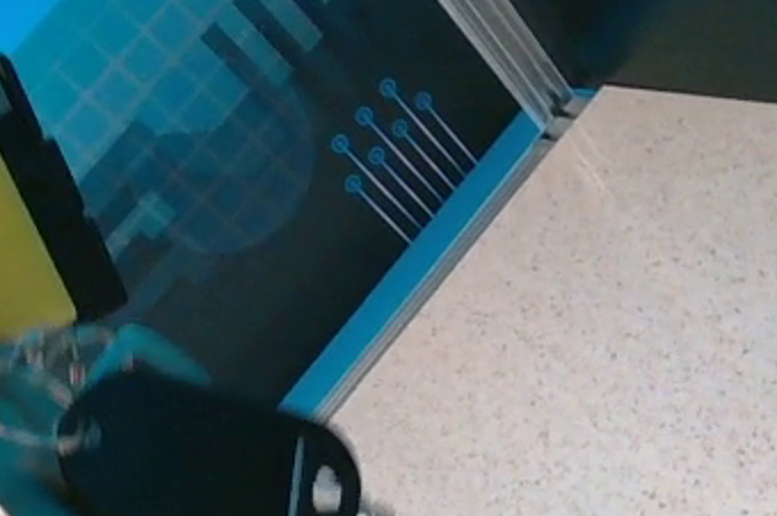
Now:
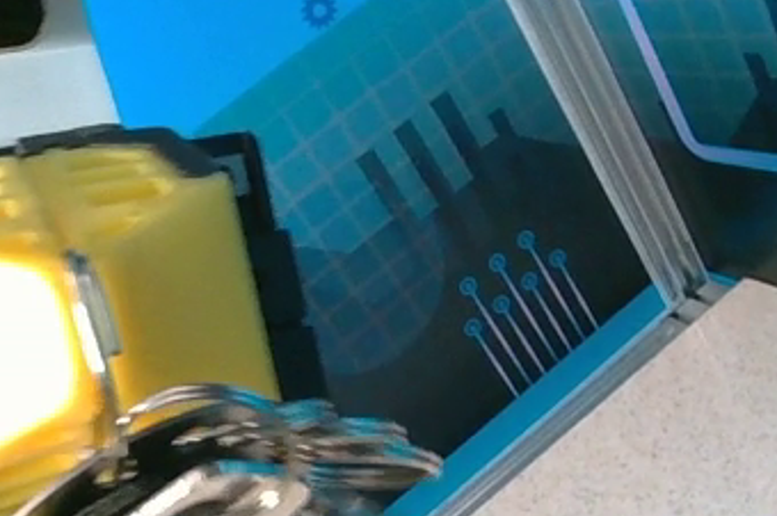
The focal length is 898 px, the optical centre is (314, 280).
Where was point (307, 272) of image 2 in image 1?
[174, 160]
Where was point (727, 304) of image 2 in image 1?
[589, 114]
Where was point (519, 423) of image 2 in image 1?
[418, 266]
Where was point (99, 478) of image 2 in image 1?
moved
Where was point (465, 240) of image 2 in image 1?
[327, 99]
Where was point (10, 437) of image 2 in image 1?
moved
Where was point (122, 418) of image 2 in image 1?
moved
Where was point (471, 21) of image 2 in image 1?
out of view
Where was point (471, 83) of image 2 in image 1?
out of view
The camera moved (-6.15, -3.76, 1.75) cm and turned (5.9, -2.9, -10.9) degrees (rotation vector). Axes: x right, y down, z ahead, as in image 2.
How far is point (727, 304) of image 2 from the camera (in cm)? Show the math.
In image 1: (589, 114)
Lens distortion: small
Without the rotation = (589, 114) rotated by (-5.9, 2.9, 10.9) degrees = (654, 265)
Parallax in x = 654 - 727 = -73 px
Pixels from centre = 654 - 314 = 340 px
Depth = (focal length * move right - pixels from centre * move ahead) / parallax = (898 * (-6.15) - 340 * 1.75) / (-73) = (-5522.7 - 595) / (-73) = -6117.7 / (-73) = 83.8 cm
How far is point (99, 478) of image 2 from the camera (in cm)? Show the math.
In image 1: it moved, so can't triangulate
Estimated depth ~ 9.1 cm
